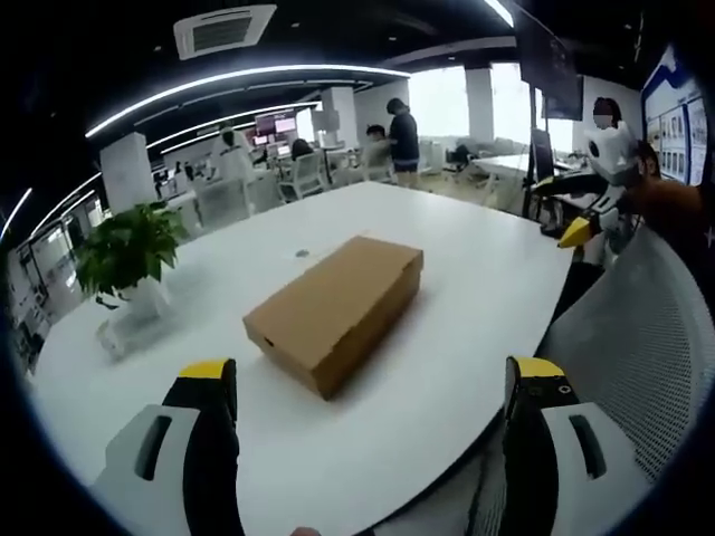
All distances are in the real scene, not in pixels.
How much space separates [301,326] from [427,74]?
20.264 feet

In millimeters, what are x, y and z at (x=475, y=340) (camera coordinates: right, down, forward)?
(178, 133, 349)

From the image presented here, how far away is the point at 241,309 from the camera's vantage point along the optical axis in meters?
0.465

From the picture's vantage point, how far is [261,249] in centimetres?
71.7

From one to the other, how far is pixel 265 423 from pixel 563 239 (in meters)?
0.446

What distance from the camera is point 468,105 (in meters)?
3.986

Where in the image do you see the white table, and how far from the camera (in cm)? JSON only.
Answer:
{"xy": [469, 290], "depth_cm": 45.5}

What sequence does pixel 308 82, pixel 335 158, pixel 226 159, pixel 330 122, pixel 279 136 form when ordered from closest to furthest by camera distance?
pixel 226 159 < pixel 279 136 < pixel 330 122 < pixel 335 158 < pixel 308 82

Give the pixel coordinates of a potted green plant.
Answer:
(127,251)

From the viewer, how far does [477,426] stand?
0.733ft

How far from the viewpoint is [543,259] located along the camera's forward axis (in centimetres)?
51.3

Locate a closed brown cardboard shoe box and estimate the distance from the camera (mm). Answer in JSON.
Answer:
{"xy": [335, 306], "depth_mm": 325}

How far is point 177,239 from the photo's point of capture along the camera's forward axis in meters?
0.499

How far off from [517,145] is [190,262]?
201.78 inches

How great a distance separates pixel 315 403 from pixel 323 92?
717.5cm

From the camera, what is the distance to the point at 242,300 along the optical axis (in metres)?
0.494

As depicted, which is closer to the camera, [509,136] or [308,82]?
[509,136]

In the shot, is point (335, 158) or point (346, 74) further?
point (346, 74)

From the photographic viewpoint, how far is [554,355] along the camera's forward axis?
0.270m

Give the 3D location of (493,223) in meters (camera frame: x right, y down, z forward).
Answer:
(0.427, -0.122, 0.723)
